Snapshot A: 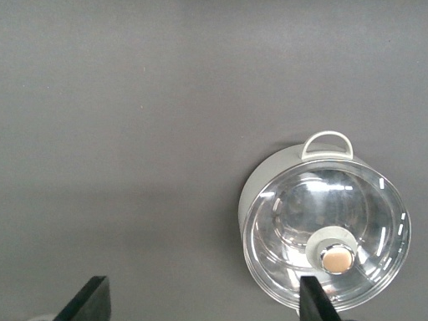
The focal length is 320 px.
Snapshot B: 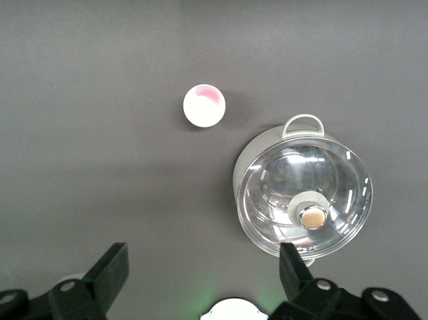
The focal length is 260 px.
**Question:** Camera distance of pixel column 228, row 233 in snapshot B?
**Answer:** 63 centimeters.

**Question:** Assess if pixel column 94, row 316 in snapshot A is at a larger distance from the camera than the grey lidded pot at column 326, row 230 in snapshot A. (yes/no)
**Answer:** No.

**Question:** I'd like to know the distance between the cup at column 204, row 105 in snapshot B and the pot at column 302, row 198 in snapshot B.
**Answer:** 25 centimeters.

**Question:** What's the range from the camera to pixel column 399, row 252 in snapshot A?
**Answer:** 46 centimeters.

